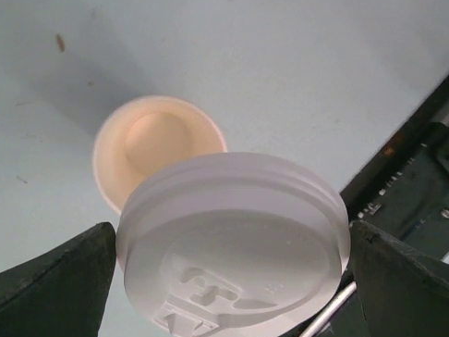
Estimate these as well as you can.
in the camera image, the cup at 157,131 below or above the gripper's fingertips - Above.
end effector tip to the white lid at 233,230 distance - 0.026 m.
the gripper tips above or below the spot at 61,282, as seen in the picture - Above.
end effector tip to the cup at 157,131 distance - 0.233 m.
